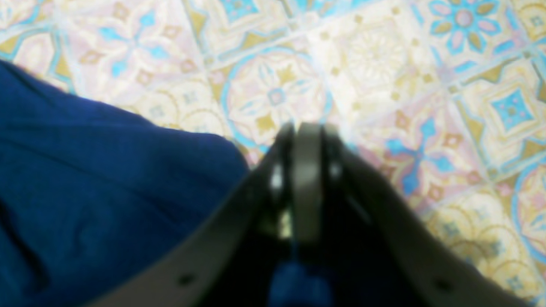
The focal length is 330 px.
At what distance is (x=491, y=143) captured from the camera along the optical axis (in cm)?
24.7

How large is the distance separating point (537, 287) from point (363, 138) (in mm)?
176

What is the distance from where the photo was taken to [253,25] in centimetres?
27.7

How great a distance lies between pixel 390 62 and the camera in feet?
0.867

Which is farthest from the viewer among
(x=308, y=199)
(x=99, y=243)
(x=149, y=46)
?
(x=149, y=46)

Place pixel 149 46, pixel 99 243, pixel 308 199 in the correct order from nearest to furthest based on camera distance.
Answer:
pixel 308 199
pixel 99 243
pixel 149 46

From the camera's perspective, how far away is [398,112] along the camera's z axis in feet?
0.838

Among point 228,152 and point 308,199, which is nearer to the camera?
point 308,199

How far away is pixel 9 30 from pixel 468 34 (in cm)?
37.4

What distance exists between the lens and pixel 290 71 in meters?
0.268

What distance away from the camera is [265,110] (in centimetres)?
26.3

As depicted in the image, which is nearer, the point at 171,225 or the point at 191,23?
the point at 171,225

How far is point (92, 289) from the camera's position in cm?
22.9

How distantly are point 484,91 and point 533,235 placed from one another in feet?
0.400

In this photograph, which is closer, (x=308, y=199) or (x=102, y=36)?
(x=308, y=199)

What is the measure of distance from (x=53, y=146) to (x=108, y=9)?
0.119m

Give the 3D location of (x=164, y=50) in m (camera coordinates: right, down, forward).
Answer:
(-0.085, -0.082, 0.277)

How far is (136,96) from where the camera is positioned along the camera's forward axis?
0.271m

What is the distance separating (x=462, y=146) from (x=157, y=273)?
255 millimetres

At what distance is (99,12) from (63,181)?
13.9 centimetres

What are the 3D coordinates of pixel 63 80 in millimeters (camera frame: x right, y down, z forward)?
(-159, -56, 275)

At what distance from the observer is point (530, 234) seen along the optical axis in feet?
0.760

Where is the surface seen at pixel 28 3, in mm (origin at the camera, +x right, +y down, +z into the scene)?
(-194, -120, 290)
